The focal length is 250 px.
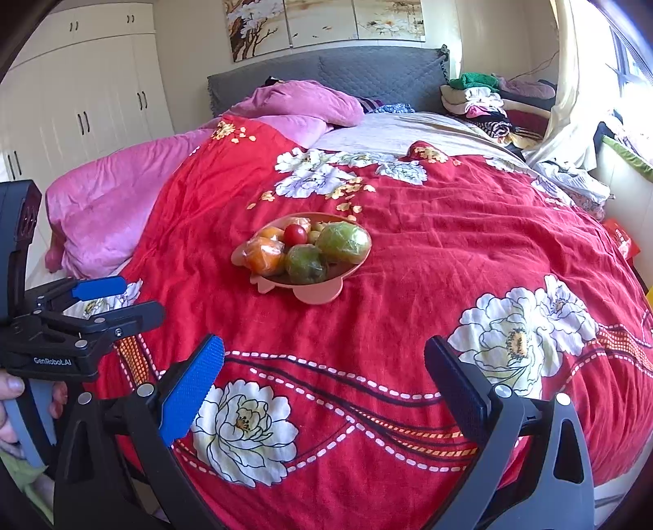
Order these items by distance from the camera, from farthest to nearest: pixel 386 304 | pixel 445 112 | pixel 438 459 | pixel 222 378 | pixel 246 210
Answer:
pixel 445 112 → pixel 246 210 → pixel 386 304 → pixel 222 378 → pixel 438 459

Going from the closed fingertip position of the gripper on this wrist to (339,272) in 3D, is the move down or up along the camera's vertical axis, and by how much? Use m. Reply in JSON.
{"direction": "up", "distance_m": 0.032}

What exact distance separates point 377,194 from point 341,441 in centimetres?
34.5

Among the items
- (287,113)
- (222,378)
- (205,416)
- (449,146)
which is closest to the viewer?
(205,416)

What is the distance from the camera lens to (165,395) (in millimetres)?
63

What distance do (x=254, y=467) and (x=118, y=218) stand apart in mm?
470

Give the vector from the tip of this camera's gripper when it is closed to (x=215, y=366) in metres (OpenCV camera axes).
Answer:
(-0.050, 0.008, -0.028)

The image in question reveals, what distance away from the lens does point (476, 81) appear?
3.688 feet

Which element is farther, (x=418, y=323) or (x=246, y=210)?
(x=246, y=210)

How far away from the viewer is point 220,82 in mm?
1709

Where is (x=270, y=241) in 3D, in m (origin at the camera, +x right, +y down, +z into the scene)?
(-0.056, -0.029, 0.262)

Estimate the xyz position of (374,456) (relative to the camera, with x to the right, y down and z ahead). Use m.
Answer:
(0.035, 0.128, 0.132)

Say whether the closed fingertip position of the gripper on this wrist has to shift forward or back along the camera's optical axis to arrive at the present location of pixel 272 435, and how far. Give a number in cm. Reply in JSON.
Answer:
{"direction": "forward", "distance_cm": 1.9}

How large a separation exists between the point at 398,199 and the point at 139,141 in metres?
2.779

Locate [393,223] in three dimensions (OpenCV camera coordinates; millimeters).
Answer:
(94, -60, 323)

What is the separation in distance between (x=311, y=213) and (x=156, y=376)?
281mm

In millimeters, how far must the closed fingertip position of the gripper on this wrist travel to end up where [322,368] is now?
75

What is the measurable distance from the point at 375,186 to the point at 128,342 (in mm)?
429

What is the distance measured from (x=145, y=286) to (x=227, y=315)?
14.9cm

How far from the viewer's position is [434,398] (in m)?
0.152

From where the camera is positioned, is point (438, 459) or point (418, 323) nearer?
point (438, 459)

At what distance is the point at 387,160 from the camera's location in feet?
1.869

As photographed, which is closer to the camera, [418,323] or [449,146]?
[418,323]

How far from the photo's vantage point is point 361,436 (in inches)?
5.62

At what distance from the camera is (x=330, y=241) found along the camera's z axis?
0.765 ft

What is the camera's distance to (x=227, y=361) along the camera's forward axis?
201 mm

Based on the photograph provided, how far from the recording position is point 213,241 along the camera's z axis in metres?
0.356
